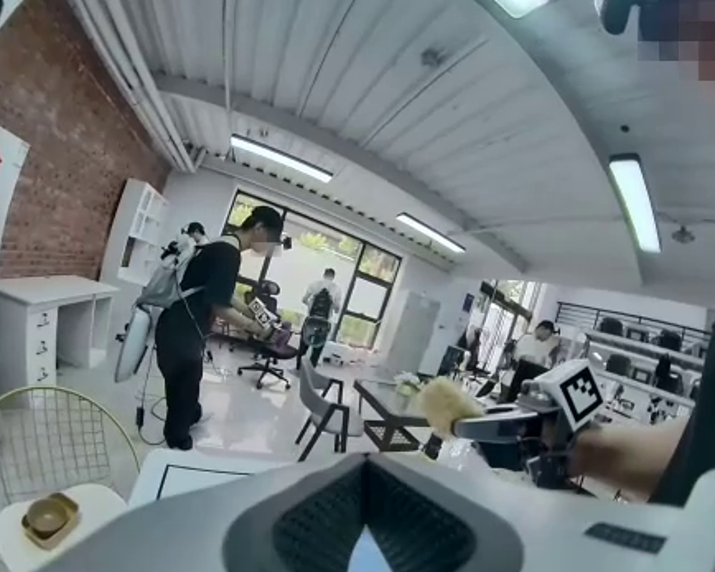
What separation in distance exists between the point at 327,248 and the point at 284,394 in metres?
2.76

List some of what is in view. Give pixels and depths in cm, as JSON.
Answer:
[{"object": "sponge", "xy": [452, 404], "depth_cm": 27.0}]

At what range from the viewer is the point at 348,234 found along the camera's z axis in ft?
15.11

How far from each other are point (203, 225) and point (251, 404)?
295.0cm

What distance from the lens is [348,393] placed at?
2.93 meters

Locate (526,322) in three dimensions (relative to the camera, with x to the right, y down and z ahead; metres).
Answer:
(3.296, 0.602, 4.276)

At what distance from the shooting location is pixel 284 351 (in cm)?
268.9

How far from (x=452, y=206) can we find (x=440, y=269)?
6.014 feet

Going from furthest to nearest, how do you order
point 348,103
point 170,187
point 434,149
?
point 170,187 → point 434,149 → point 348,103

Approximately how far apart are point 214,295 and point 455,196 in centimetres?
286.4

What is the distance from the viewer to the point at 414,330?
449.9cm

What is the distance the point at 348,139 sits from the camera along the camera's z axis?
256.4cm

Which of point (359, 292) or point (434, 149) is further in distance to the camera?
point (359, 292)

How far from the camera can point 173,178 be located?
11.047ft

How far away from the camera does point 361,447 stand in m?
1.88

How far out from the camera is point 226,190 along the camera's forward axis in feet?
12.42

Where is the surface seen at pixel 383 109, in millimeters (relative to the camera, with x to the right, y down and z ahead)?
(210, -1549, 2021)

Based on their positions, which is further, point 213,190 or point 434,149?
point 213,190
